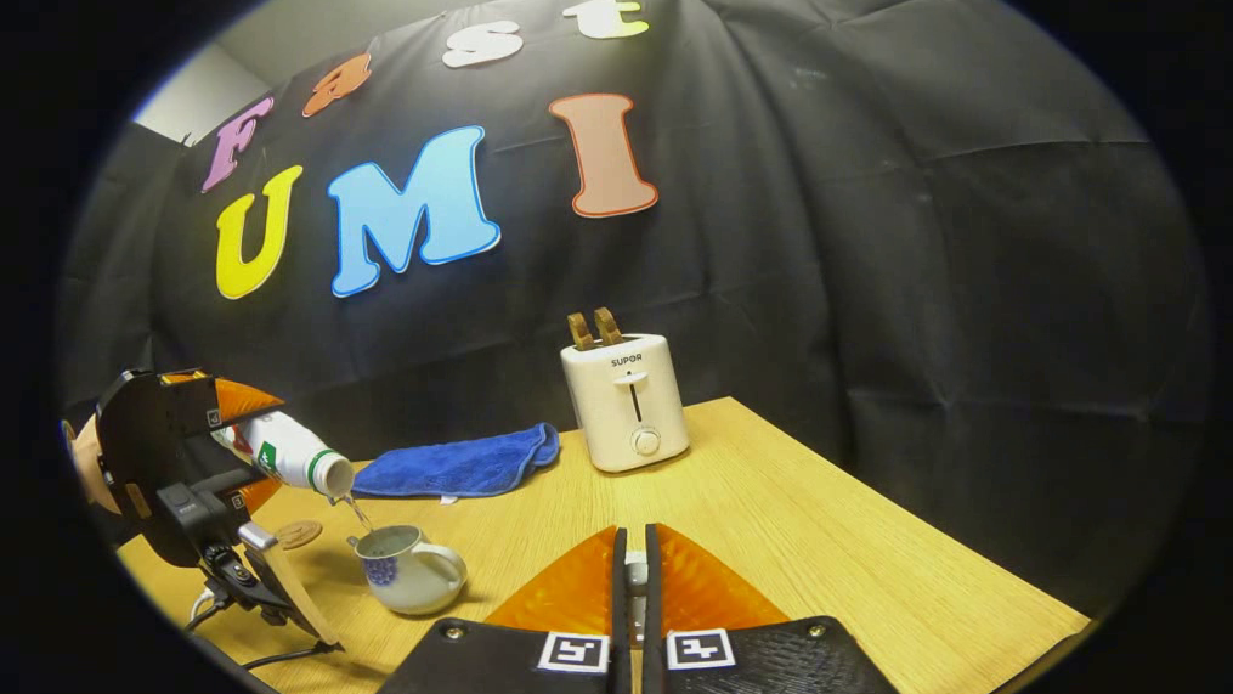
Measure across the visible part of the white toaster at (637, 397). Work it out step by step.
Actual span ≈ 12.4 cm
Edges: (575, 413), (677, 388)
Span in pixels = √((677 − 575)² + (413 − 388)²) = 105 px
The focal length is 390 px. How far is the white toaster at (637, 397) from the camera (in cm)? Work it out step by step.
Depth = focal length × actual span ÷ span in pixels = 390 × 12.4 ÷ 105 = 46.1 cm
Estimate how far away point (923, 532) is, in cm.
18.3
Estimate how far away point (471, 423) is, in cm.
66.8
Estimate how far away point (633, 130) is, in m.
0.656
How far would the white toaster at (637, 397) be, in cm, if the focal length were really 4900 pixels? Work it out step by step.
Depth = focal length × actual span ÷ span in pixels = 4900 × 12.4 ÷ 105 = 578.7 cm
